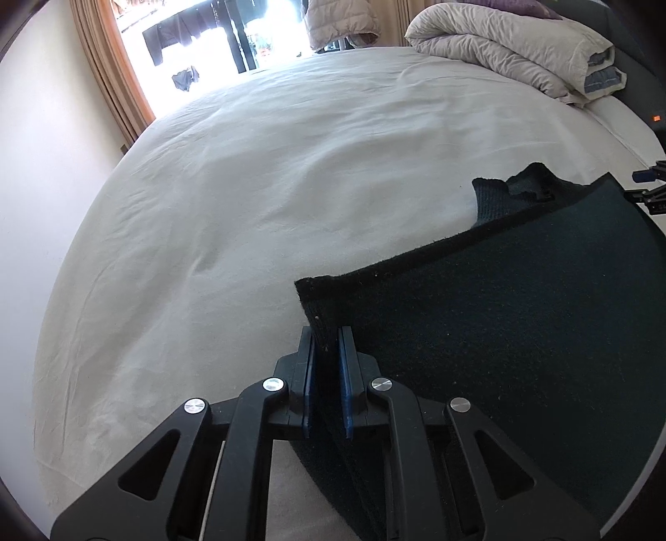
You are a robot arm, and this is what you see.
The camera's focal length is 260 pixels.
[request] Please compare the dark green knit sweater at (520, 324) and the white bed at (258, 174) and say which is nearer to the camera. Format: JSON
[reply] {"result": "dark green knit sweater"}
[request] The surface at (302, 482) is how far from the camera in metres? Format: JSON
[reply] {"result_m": 0.101}
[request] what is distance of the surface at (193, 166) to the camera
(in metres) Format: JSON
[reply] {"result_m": 0.330}
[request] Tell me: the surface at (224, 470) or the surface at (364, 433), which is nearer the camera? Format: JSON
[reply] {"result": "surface at (224, 470)"}
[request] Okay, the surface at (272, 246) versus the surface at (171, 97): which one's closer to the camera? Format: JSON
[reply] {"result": "surface at (272, 246)"}
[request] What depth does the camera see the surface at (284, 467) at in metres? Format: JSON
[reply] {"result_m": 0.107}
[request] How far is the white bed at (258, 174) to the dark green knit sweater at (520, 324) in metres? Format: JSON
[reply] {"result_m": 0.290}
